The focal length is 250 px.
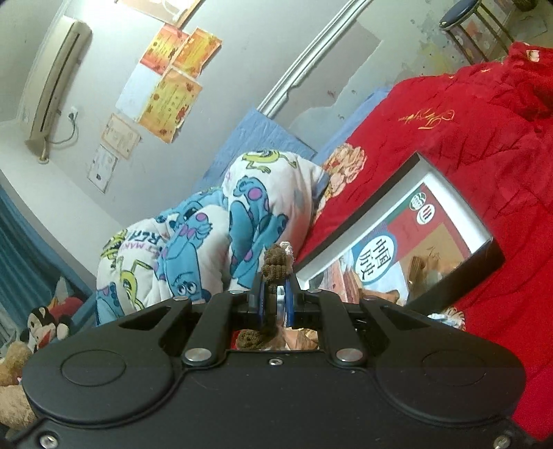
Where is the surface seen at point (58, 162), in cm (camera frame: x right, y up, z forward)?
(-167.4, 42.4, 142.7)

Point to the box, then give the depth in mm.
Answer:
(449, 204), 262 mm

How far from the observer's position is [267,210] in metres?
0.595

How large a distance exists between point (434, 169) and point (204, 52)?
4.325 ft

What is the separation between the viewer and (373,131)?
25.64 inches

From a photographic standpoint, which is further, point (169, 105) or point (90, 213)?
point (90, 213)

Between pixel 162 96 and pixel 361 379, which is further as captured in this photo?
pixel 162 96

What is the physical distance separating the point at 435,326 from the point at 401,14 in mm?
1583

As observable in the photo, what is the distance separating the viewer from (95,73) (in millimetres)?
1176

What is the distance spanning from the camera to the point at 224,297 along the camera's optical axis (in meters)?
0.091

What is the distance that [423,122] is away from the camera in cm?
41.5

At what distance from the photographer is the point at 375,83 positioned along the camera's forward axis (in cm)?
113.3

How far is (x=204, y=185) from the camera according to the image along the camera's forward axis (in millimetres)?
1418

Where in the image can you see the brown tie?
[277, 263]

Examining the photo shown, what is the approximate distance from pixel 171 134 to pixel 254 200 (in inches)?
39.15

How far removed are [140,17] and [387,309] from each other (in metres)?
1.776

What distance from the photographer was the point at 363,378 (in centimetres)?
4.6

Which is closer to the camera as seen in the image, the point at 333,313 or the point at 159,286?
the point at 333,313

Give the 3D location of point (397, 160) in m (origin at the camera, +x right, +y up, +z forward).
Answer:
(0.233, 0.107, 0.443)
